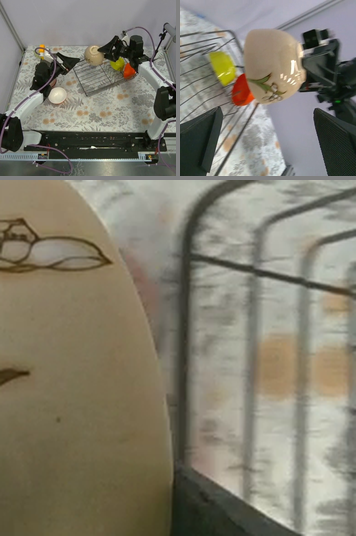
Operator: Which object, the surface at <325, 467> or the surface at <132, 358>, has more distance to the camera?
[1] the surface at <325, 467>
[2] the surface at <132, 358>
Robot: 1
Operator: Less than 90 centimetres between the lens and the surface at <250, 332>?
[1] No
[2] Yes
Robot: 2
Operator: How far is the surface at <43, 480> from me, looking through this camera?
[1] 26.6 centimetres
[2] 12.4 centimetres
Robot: 2
